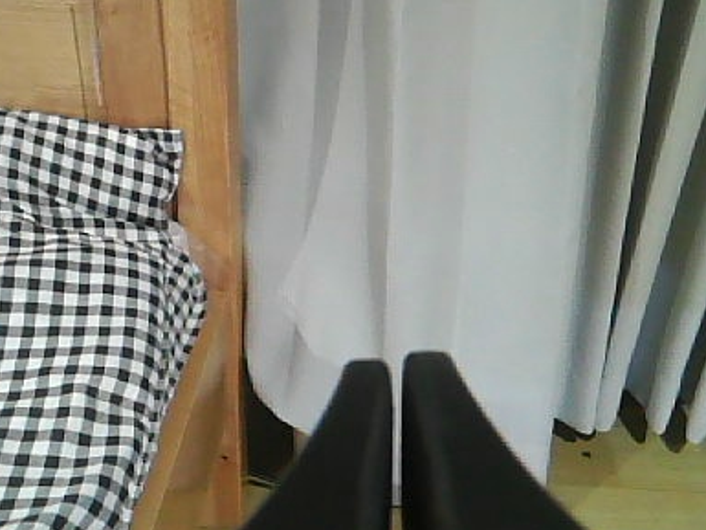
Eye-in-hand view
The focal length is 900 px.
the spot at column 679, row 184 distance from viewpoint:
117 centimeters
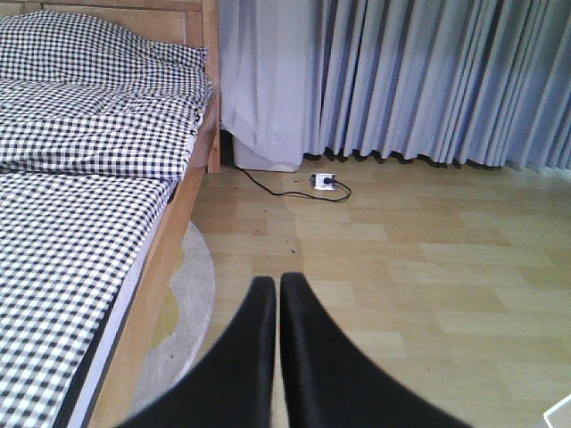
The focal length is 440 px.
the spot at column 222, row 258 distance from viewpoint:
163 centimeters
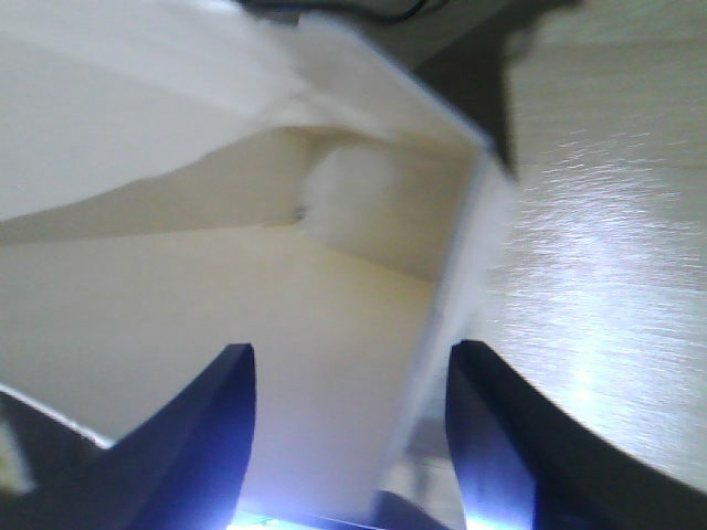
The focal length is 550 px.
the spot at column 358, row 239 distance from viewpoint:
66 centimeters
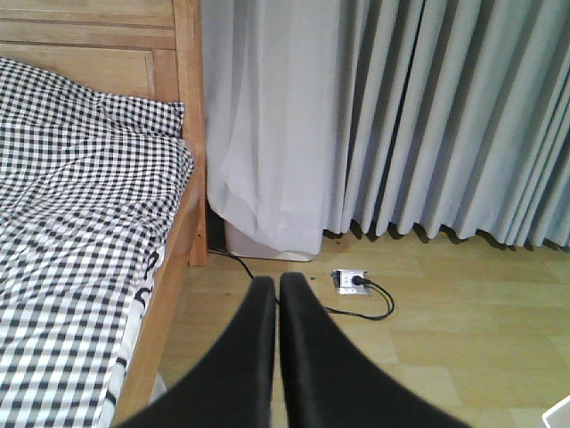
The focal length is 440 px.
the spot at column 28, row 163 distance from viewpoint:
104 centimeters
